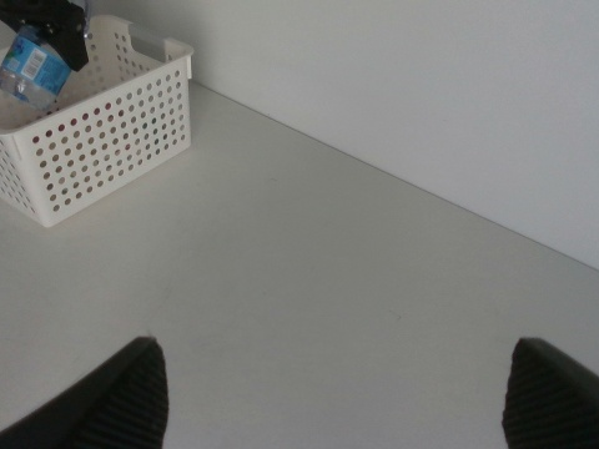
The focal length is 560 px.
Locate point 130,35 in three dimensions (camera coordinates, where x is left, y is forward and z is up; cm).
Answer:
(23.5, 79.4, 26.3)

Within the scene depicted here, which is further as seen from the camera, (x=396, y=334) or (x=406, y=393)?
(x=396, y=334)

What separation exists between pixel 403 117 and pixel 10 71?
45.8cm

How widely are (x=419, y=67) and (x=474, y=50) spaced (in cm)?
7.3

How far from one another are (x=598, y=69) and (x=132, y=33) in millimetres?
587

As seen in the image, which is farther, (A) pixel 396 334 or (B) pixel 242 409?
(A) pixel 396 334

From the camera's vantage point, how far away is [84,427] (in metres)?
0.082

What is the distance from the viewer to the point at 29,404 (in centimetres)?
50.9

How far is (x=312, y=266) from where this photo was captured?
2.110ft

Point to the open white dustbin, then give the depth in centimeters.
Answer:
(99, 139), 67.2 centimeters

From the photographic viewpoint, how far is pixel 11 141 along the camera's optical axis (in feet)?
1.903

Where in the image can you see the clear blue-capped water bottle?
[30,62]

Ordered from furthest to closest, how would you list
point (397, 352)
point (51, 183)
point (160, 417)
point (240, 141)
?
point (240, 141)
point (51, 183)
point (397, 352)
point (160, 417)

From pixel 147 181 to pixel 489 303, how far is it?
18.05 inches

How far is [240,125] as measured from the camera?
869mm

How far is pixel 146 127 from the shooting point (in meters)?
0.731

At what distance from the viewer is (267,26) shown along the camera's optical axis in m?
0.787

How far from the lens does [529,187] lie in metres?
0.648

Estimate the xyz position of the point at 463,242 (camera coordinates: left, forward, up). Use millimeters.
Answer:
(-197, 676, -22)
